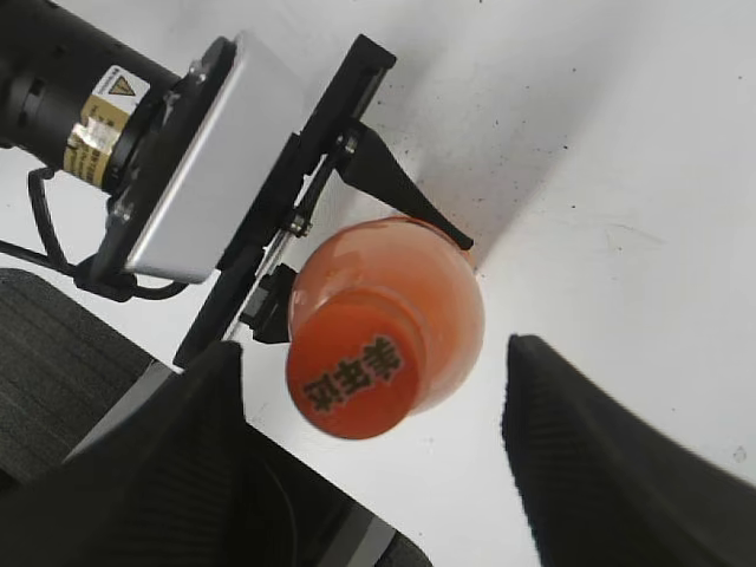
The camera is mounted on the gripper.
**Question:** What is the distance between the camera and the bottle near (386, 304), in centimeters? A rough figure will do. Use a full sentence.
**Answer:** From the lens, the bottle near (386, 304) is about 12 centimeters away.

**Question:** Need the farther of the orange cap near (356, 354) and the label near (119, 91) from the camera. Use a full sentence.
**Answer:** Between the orange cap near (356, 354) and the label near (119, 91), the object deeper in the scene is the label.

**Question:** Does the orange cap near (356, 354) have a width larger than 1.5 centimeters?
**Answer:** yes

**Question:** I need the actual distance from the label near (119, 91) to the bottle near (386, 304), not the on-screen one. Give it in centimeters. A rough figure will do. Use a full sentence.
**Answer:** The straight-line distance between the label near (119, 91) and the bottle near (386, 304) is 15 centimeters.

